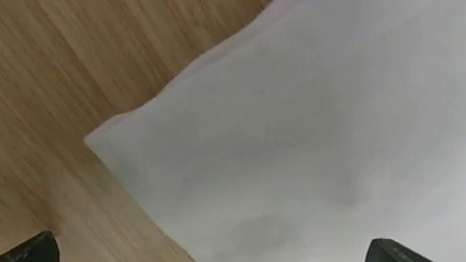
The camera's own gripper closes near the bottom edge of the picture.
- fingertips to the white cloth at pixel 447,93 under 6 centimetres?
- Nope
